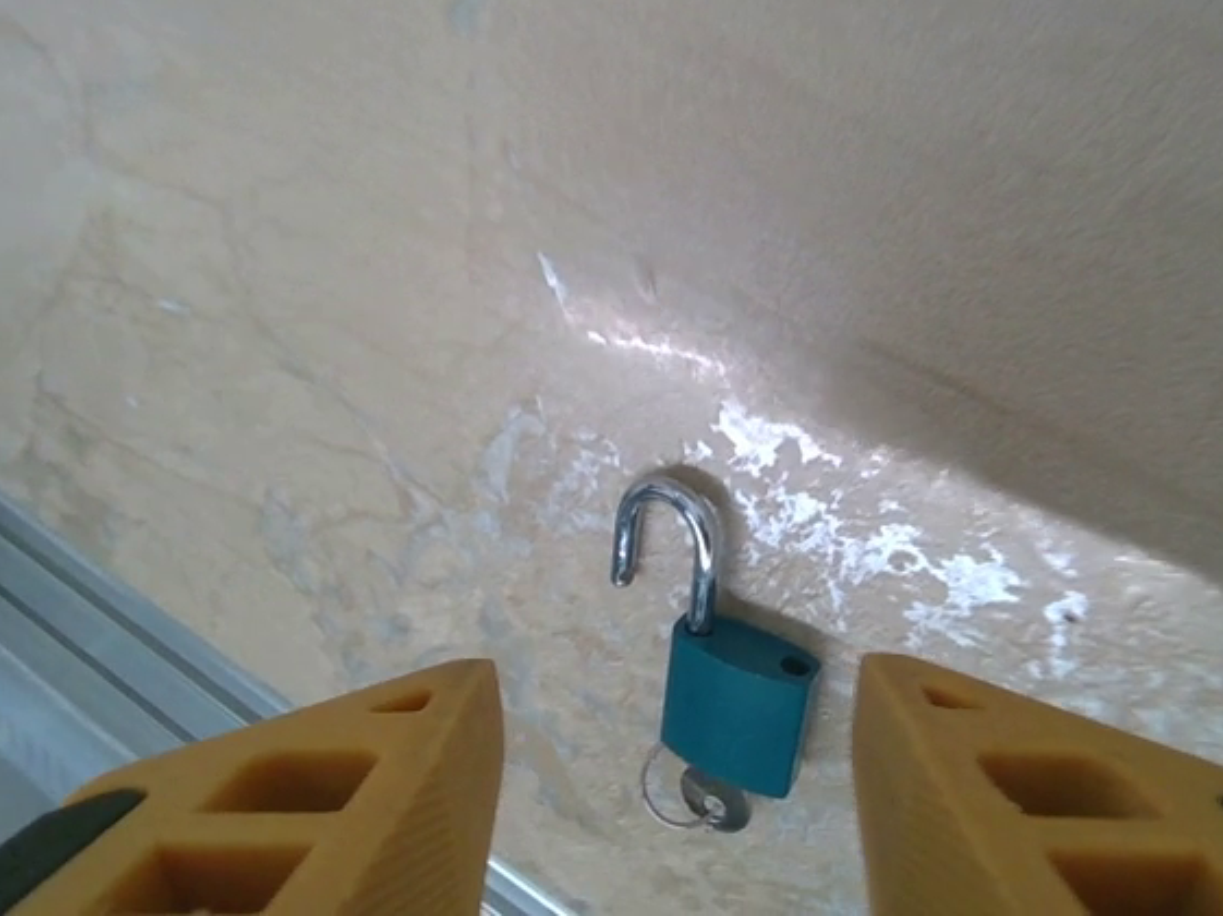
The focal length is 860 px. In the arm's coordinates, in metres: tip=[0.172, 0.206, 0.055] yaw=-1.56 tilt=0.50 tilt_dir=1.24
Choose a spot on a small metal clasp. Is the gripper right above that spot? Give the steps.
Small metal clasp: pixel (650, 489)
Where the gripper would land: (824, 541)
Offset right in the picture ≈ -0.029 m
Offset up in the picture ≈ 0.005 m
Picture right, in the arm's axes = (cos(yaw), sin(yaw)) = (cos(-1.56), sin(-1.56)) = (0.011, -1.000)
Picture up, in the arm's axes = (-sin(yaw), cos(yaw)) = (1.000, 0.011)
Move = offset right * picture right + offset up * picture up = -0.029 * (0.011, -1.000) + 0.005 * (1.000, 0.011) = (0.005, 0.029) m
New position = tip + move = (0.172, 0.206) + (0.005, 0.029) = (0.177, 0.235) m
Distance to move = sqrt(0.005^2 + 0.029^2) = 0.029 m
Lined up (within 0.02 m)? 0.029 >= 0.02, so no
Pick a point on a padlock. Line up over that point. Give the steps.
Padlock: pixel (737, 696)
Where the gripper would land: (824, 541)
Offset right in the picture ≈ -0.010 m
Offset up in the picture ≈ -0.025 m
Picture right, in the arm's axes = (cos(yaw), sin(yaw)) = (cos(-1.56), sin(-1.56)) = (0.011, -1.000)
Picture up, in the arm's axes = (-sin(yaw), cos(yaw)) = (1.000, 0.011)
Move = offset right * picture right + offset up * picture up = -0.010 * (0.011, -1.000) + (-0.025) * (1.000, 0.011) = (-0.025, 0.010) m
New position = tip + move = (0.172, 0.206) + (-0.025, 0.010) = (0.147, 0.216) m
Distance to move = sqrt((-0.025)^2 + 0.010^2) = 0.027 m
Lined up already (within 0.02 m)? 0.027 >= 0.02, so no
